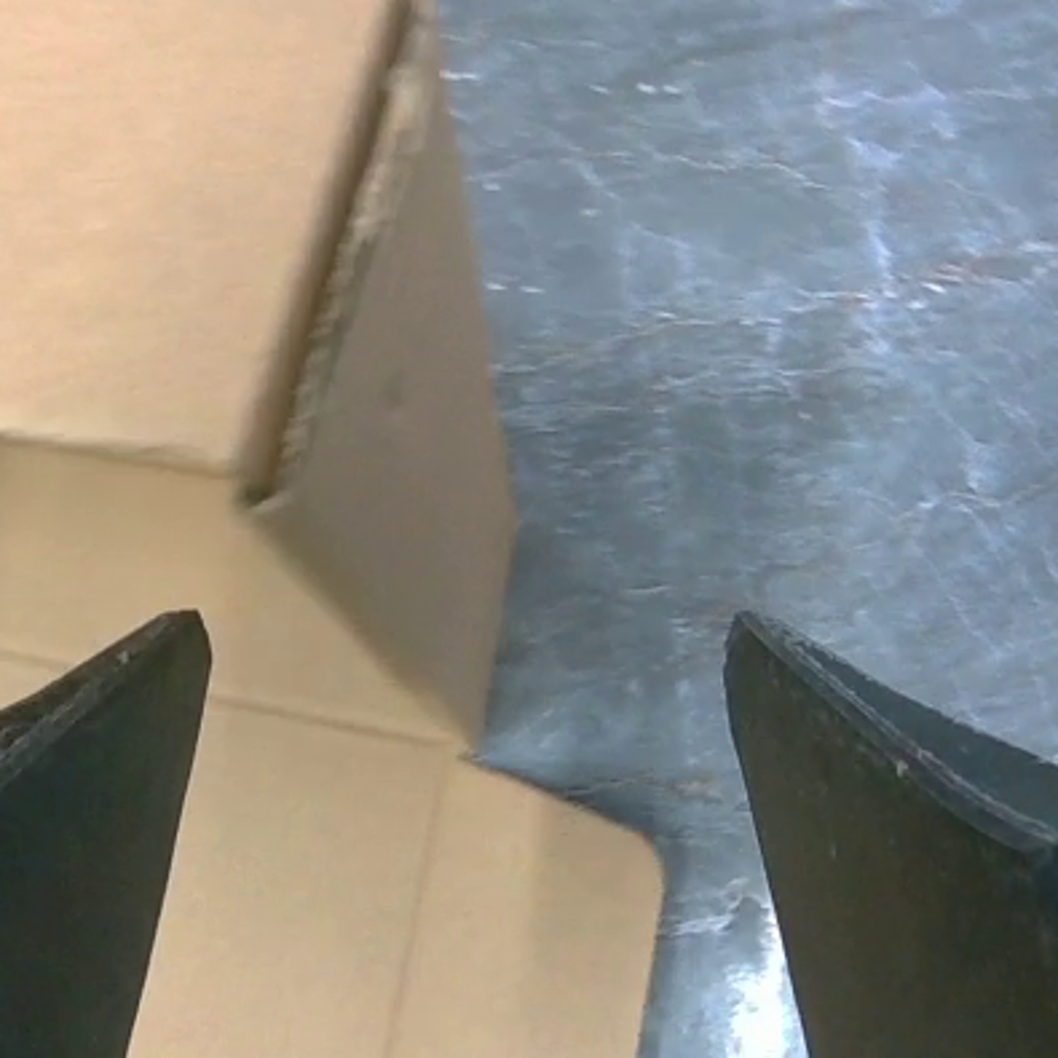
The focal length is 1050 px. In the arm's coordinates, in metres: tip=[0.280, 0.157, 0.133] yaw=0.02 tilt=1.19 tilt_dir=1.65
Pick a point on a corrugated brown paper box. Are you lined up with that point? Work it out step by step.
Corrugated brown paper box: pixel (57, 314)
Spot straight below the gripper: (544, 728)
Error right in the image ≈ -0.032 m
Error up in the image ≈ 0.024 m
Image right, in the arm's axes = (cos(yaw), sin(yaw)) = (cos(0.02), sin(0.02)) = (1.000, 0.020)
Image up, in the arm's axes = (-sin(yaw), cos(yaw)) = (-0.020, 1.000)
Move = error right × image right + error up × image up = -0.032 × (1.000, 0.020) + 0.024 × (-0.020, 1.000) = (-0.032, 0.023) m
Goal = tip + move = (0.280, 0.157) + (-0.032, 0.023) = (0.248, 0.180) m
Length of the move = √((-0.032)² + 0.023²) = 0.039 m
Lined up (within 0.02 m)? 0.039 ≥ 0.02, so no
